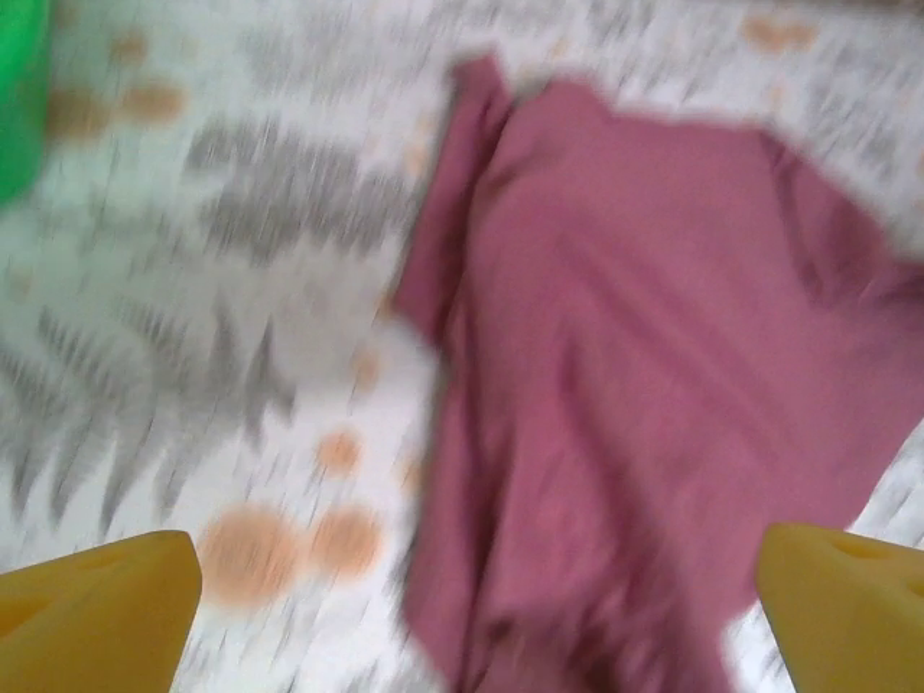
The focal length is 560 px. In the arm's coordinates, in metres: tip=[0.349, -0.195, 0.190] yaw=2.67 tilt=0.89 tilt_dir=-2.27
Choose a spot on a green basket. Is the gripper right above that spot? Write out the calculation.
Green basket: pixel (31, 72)
Where the gripper would land: (370, 576)
Error right in the image ~ -0.140 m
Error up in the image ~ 0.165 m
Image right, in the arm's axes = (cos(yaw), sin(yaw)) = (cos(2.67), sin(2.67)) = (-0.891, 0.454)
Image up, in the arm's axes = (-sin(yaw), cos(yaw)) = (-0.454, -0.891)
Move = error right * image right + error up * image up = -0.140 * (-0.891, 0.454) + 0.165 * (-0.454, -0.891) = (0.050, -0.211) m
Goal = tip + move = (0.349, -0.195) + (0.050, -0.211) = (0.399, -0.406) m
Length of the move = sqrt(0.050**2 + (-0.211)**2) = 0.217 m
Lined up (within 0.02 m)? 0.217 >= 0.02, so no
